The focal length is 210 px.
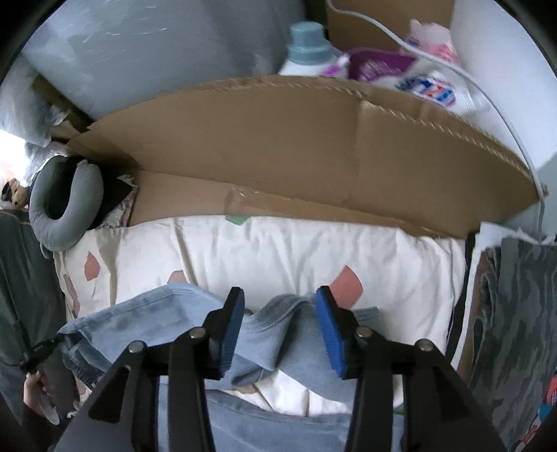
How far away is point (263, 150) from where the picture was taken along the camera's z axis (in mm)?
269

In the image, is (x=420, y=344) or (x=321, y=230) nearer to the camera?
(x=420, y=344)

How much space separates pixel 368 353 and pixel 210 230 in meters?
0.352

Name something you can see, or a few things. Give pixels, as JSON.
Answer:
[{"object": "jeans", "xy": [167, 316]}, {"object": "detergent bottle", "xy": [308, 45]}, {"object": "white cable", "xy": [513, 131]}, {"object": "grey neck pillow", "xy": [63, 209]}]

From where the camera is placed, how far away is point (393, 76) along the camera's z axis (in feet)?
0.484

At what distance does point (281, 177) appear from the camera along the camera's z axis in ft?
1.055

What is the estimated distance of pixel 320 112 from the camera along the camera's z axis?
0.174 meters

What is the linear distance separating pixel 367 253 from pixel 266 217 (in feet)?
0.571

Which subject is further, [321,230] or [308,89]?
[321,230]

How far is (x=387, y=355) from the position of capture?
61mm

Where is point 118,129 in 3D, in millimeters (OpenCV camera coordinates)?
(-329, -217, 301)

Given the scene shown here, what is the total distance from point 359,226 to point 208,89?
28.7 centimetres

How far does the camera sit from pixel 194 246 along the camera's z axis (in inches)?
14.59

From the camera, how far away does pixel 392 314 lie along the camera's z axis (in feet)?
0.903

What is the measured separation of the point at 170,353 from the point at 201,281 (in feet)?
1.004

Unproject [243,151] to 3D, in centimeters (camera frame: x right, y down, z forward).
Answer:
(-5.2, -12.2, 28.8)

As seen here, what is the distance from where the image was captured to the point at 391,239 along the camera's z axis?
30.2cm

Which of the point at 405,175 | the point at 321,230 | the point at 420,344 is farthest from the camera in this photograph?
the point at 321,230
